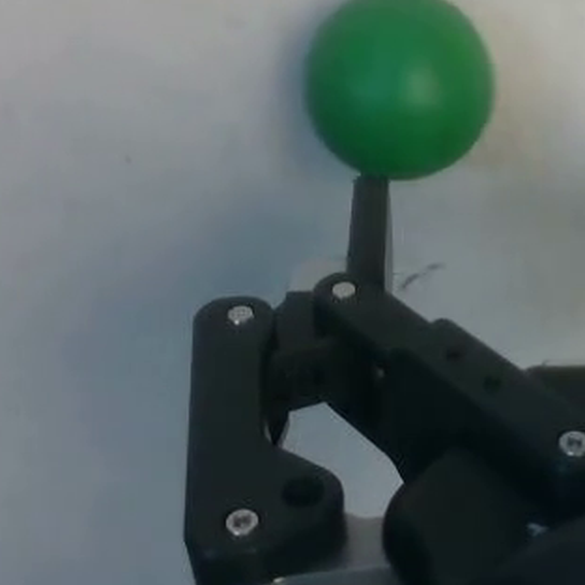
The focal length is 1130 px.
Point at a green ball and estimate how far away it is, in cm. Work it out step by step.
Location: (399, 66)
Edge pixels: (307, 83), (492, 83)
Size in the image = 492 - 307 = 185 px
True size ≈ 4.2 cm
Distance from the camera = focal length · true size / size in the image = 1130 · 4.2 / 185 = 25.7 cm
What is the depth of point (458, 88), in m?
0.251
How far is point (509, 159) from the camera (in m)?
0.302
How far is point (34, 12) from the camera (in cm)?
27.9
